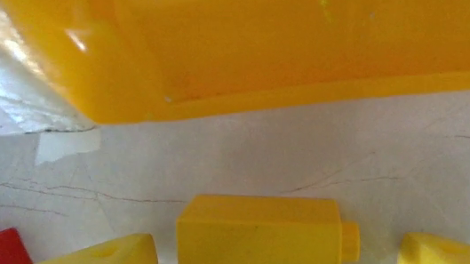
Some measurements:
Specify the displacement of the fingertips to the yellow bin seen at column 302, row 20, resolved along the gripper's left-right, up-down and forward-back axes.
Right 0.3 centimetres; up 6.4 centimetres; back 2.2 centimetres.
How much left-right adjustment before the fingers are lined up with the yellow brick seen at column 258, row 260?
Left 0.4 centimetres.
What's the z-distance of the yellow brick seen at column 258, row 260 from the camera?
Around 8.0 centimetres.
